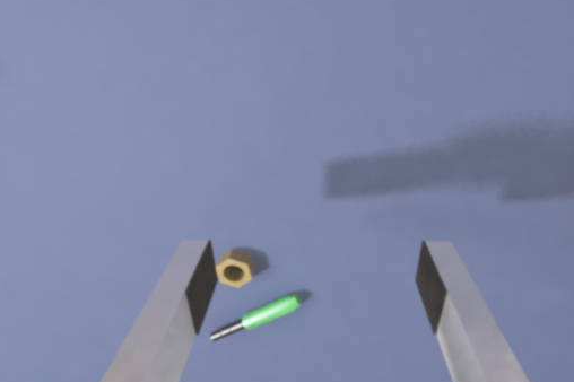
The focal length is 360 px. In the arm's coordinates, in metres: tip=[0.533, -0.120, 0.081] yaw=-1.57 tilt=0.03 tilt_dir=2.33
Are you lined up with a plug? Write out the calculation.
Plug: at (260, 315)
Going straight down, the gripper lands at: (319, 194)
Error right in the image ~ -0.038 m
Error up in the image ~ -0.083 m
Image right, in the arm's axes = (cos(yaw), sin(yaw)) = (cos(-1.57), sin(-1.57)) = (0.001, -1.000)
Image up, in the arm's axes = (-sin(yaw), cos(yaw)) = (1.000, 0.001)
Move = error right * image right + error up * image up = -0.038 * (0.001, -1.000) + (-0.083) * (1.000, 0.001) = (-0.083, 0.038) m
Goal = tip + move = (0.533, -0.120) + (-0.083, 0.038) = (0.450, -0.082) m
Distance to move = sqrt((-0.083)**2 + 0.038**2) = 0.091 m
Lined up (within 0.02 m)? 0.091 >= 0.02, so no
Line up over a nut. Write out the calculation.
Nut: at (232, 274)
Going straight down, the gripper lands at: (319, 194)
Error right in the image ~ -0.053 m
Error up in the image ~ -0.053 m
Image right, in the arm's axes = (cos(yaw), sin(yaw)) = (cos(-1.57), sin(-1.57)) = (0.001, -1.000)
Image up, in the arm's axes = (-sin(yaw), cos(yaw)) = (1.000, 0.001)
Move = error right * image right + error up * image up = -0.053 * (0.001, -1.000) + (-0.053) * (1.000, 0.001) = (-0.053, 0.053) m
Goal = tip + move = (0.533, -0.120) + (-0.053, 0.053) = (0.480, -0.067) m
Distance to move = sqrt((-0.053)**2 + 0.053**2) = 0.075 m
Lined up already (within 0.02 m)? 0.075 >= 0.02, so no
